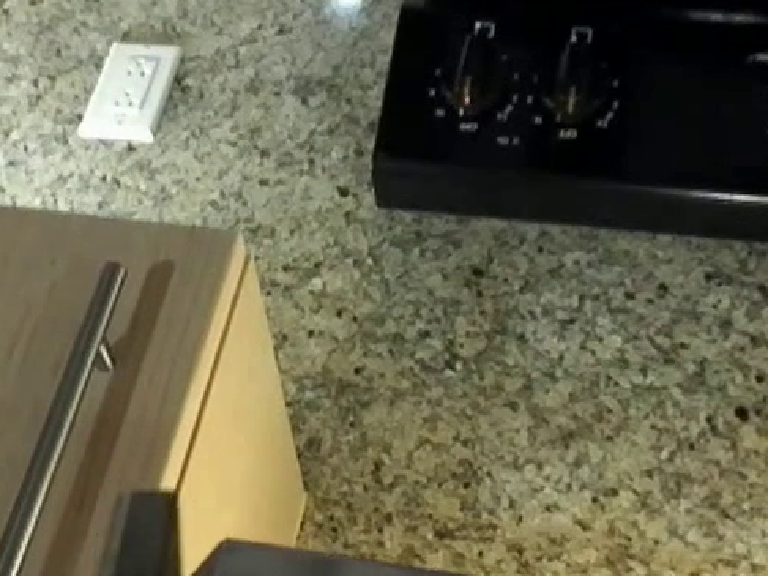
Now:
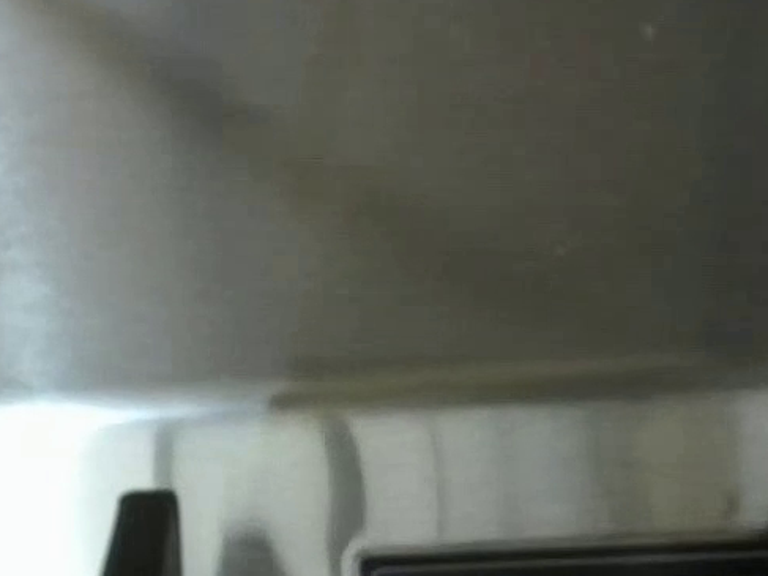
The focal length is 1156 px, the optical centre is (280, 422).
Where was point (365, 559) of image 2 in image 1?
out of view
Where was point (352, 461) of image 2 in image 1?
out of view
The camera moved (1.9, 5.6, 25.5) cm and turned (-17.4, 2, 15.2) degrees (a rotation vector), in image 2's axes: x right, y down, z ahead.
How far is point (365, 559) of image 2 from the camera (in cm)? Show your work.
Match in image 1: out of view, so can't triangulate
Estimated depth ≈ 18.0 cm
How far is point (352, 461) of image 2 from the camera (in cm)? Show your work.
Match in image 1: out of view, so can't triangulate
Estimated depth ≈ 18.3 cm
